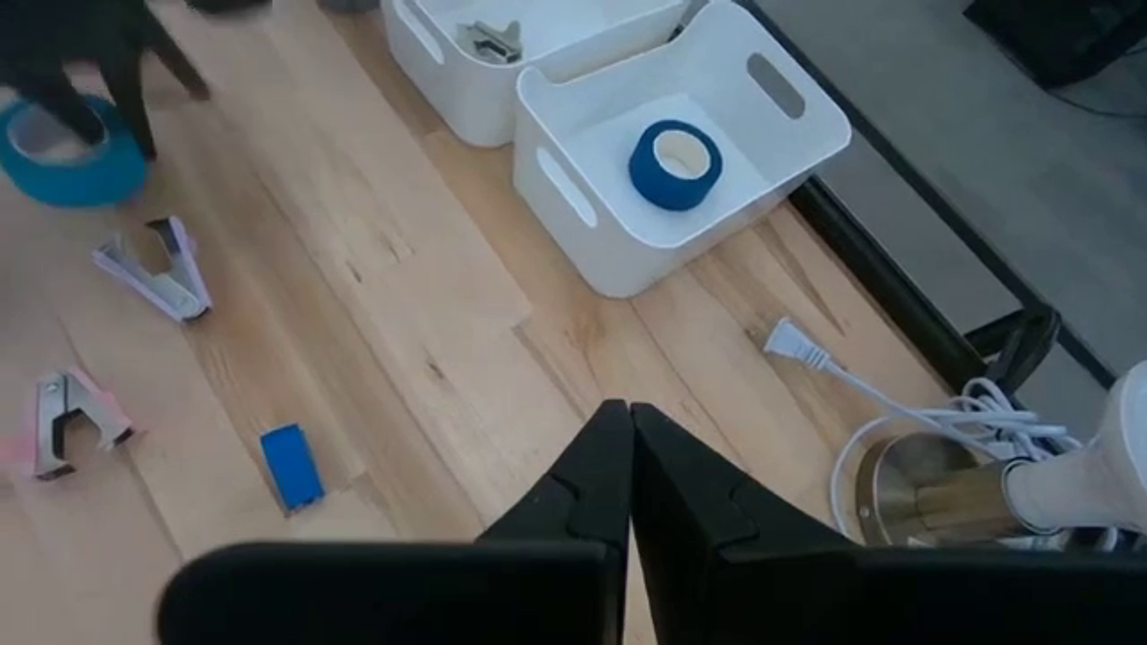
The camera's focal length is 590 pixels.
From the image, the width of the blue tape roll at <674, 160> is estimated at 59 millimeters.
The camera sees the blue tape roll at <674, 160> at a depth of 408 millimeters.
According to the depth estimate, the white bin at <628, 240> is 313 millimeters from the camera.
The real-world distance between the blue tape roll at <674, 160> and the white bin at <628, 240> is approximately 125 millimeters.
